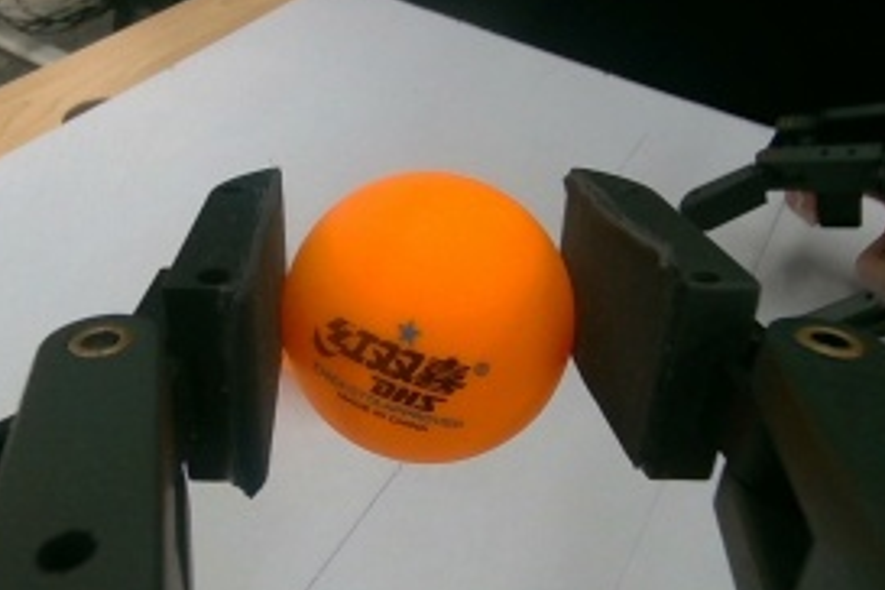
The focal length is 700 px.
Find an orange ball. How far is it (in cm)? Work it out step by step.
Pixel: (429, 319)
Opposite edges: (427, 173), (427, 461)
Apparent size = 461 - 173 = 288 px
Actual size ~ 4.4 cm
Depth = focal length * actual size / apparent size = 700 * 4.4 / 288 = 10.7 cm
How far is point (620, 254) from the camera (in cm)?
9.5
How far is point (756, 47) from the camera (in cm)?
101.1
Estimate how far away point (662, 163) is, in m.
0.449
